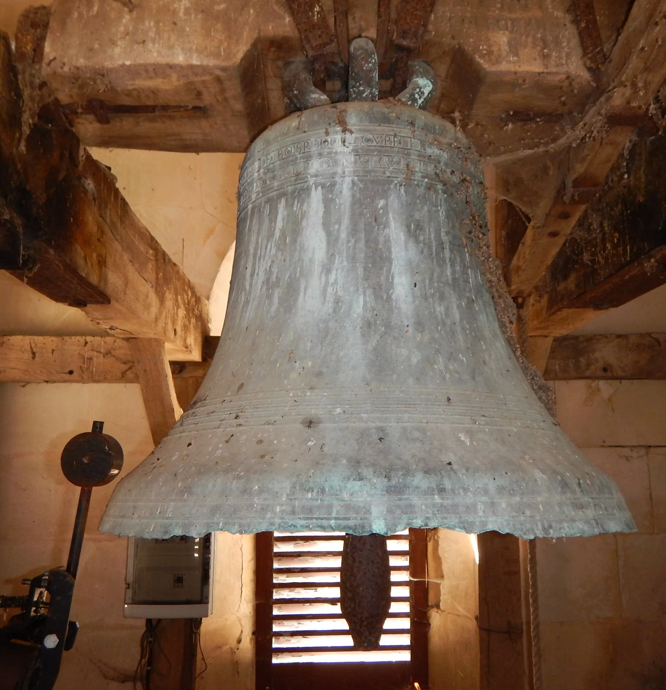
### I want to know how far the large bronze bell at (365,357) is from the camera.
151.2 centimetres

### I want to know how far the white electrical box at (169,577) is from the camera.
295.9 centimetres

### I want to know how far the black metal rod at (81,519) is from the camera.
235.1 centimetres

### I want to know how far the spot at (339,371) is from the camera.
150.3 centimetres

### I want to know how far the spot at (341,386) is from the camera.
149.0 centimetres

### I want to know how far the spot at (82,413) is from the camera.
316.6 centimetres

